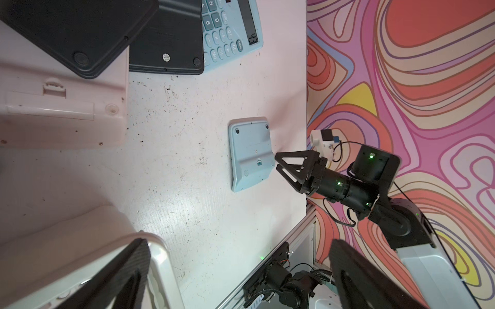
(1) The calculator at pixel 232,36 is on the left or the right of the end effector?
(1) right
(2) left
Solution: (2)
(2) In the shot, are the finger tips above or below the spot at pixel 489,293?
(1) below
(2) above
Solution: (2)
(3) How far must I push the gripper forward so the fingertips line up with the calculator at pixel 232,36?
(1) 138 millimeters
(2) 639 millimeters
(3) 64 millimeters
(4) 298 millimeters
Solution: (4)
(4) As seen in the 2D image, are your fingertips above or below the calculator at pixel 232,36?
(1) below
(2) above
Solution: (1)
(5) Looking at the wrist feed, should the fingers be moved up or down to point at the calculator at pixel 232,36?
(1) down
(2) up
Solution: (2)
